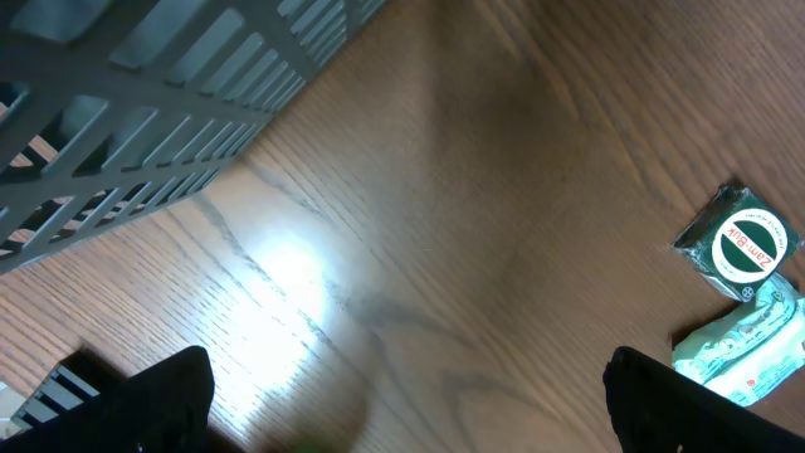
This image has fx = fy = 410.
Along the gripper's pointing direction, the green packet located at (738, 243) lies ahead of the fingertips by 19.2 cm.
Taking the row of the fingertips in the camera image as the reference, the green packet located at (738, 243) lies above it.
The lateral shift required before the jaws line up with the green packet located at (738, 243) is 24.6 cm right.
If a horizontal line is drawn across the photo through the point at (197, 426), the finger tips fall above it.
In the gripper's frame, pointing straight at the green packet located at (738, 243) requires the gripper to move down.
